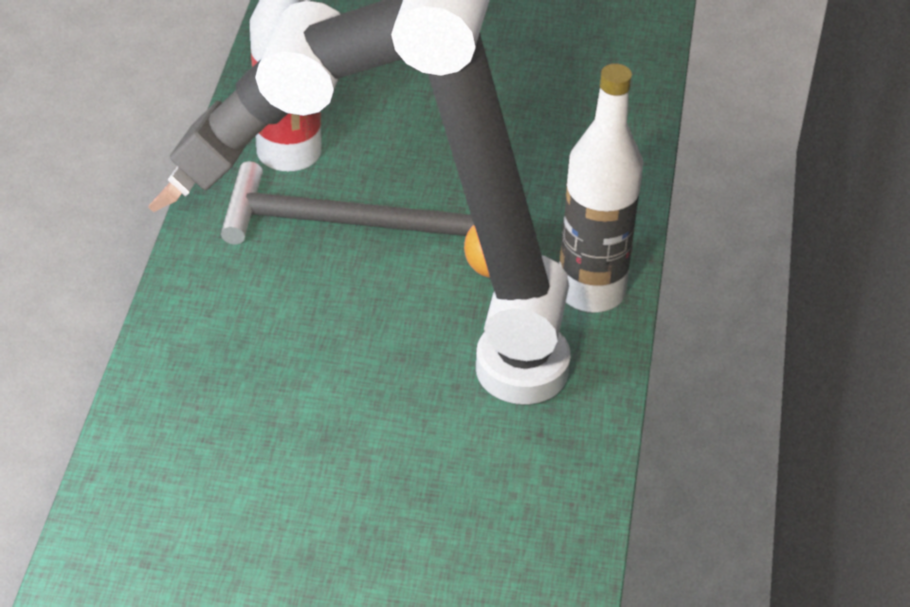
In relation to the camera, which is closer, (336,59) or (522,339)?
(336,59)

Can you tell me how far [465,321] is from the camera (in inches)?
83.42

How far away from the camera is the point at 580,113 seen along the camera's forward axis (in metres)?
2.37

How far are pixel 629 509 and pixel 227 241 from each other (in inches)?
22.26

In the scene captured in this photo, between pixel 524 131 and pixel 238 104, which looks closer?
pixel 238 104

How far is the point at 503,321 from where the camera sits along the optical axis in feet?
6.44

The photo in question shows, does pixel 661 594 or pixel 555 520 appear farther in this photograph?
pixel 661 594

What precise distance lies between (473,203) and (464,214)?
322 millimetres

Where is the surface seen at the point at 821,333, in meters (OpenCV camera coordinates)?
(0.481, 0.039, 2.571)

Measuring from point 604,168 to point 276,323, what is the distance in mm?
396

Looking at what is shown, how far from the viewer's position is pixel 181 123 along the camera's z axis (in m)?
3.47

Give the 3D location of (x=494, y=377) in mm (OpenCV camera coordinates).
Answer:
(41, 77, 2021)

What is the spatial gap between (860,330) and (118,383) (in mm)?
802

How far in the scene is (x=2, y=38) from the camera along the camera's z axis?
3628mm

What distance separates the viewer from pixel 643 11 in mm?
2517

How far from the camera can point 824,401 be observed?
241.7 cm

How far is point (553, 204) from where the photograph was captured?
7.399ft
